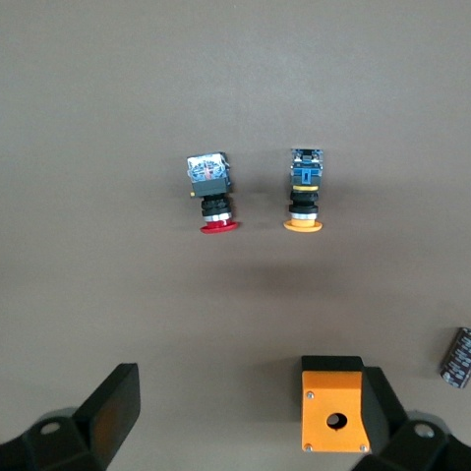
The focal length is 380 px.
Give the pixel coordinates of a small black cylinder. Answer: (464, 358)
How far away from the viewer does the orange box sit? Answer: 402 mm.
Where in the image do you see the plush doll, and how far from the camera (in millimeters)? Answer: This image doesn't seem to have a plush doll in it.
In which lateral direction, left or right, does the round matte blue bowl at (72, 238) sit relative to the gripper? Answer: This photo doesn't show any round matte blue bowl.
